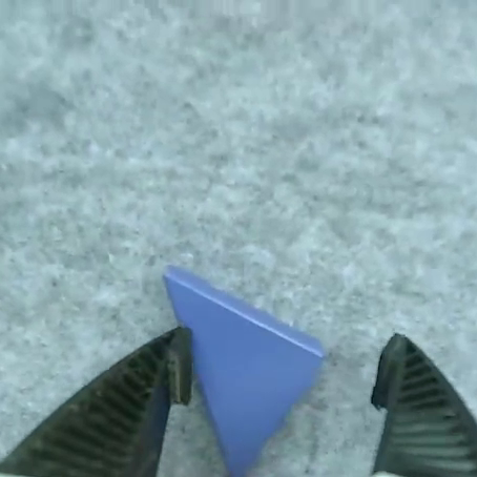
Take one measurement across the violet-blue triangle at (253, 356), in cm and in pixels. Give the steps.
Actual size ≈ 3.1 cm
Edges: (196, 376), (312, 337)
Size in pixels = sqrt((312 - 196)^2 + (376 - 337)^2) = 122 px
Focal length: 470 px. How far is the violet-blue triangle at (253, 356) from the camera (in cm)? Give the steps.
Depth = focal length * actual size / size in pixels = 470 * 3.1 / 122 = 11.9 cm
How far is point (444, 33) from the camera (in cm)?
11.3
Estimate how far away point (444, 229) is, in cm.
12.4
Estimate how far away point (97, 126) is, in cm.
11.7
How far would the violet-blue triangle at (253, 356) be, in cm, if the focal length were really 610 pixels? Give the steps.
Depth = focal length * actual size / size in pixels = 610 * 3.1 / 122 = 15.5 cm
